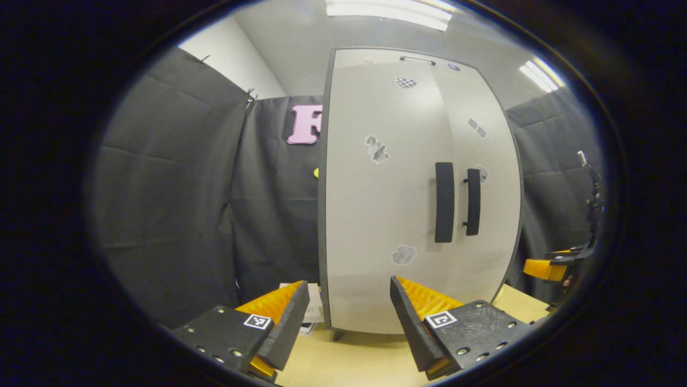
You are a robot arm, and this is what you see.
[INFO] depth reading for the spot at pixel 461,87: 269 millimetres
[INFO] shallower of the spot at pixel 210,128 and the spot at pixel 440,258: the spot at pixel 440,258
[INFO] the spot at pixel 393,131 distance from the spot at pixel 440,258: 292 millimetres
[INFO] front-most of the spot at pixel 340,80, the spot at pixel 204,173: the spot at pixel 340,80
[INFO] the spot at pixel 393,200 to the spot at pixel 204,173 dist: 964 millimetres
[INFO] the spot at pixel 393,200 depth (from camera): 295 millimetres
